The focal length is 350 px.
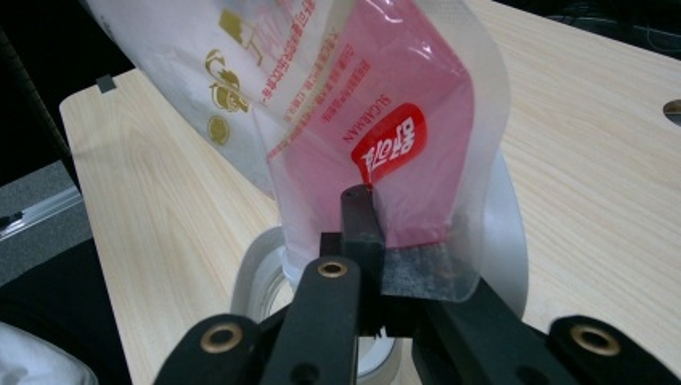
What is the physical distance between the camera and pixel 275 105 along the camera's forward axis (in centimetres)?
12.9

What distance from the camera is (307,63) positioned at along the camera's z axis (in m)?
0.105

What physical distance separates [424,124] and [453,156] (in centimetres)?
1.0

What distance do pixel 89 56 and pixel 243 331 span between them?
1.258 metres

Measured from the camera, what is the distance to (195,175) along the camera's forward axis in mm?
356

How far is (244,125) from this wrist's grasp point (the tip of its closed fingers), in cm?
7.0

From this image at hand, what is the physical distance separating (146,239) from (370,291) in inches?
11.61

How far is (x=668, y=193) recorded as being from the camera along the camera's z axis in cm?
27.8

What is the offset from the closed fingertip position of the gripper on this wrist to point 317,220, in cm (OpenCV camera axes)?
(-1.7, 0.4, 1.4)

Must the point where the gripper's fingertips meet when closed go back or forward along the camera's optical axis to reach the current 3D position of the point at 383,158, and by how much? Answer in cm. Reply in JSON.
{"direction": "back", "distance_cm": 2.3}

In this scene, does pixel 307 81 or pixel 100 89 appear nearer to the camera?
pixel 307 81

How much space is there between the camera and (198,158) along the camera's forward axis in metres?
0.372

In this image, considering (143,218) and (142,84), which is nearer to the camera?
(143,218)

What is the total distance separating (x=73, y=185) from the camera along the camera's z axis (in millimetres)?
1255

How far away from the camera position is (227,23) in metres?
0.118

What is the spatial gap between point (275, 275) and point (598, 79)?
406mm

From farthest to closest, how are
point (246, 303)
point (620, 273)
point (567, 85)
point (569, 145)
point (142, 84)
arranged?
point (142, 84)
point (567, 85)
point (569, 145)
point (620, 273)
point (246, 303)

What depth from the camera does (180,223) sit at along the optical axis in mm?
318

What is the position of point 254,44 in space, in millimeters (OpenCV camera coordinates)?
(-30, -52, 121)

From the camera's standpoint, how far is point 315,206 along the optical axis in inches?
4.93

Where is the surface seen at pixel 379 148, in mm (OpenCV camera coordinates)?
(10, -11, 90)

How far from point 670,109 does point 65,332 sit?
629 mm

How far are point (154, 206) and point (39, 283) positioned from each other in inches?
7.00

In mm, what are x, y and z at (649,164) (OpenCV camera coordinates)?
(266, -24, 298)

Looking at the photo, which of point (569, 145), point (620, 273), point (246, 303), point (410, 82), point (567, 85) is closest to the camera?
point (410, 82)

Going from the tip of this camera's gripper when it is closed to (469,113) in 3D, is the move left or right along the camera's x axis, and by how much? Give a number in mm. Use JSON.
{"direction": "right", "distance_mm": 17}

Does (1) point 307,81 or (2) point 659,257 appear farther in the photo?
(2) point 659,257
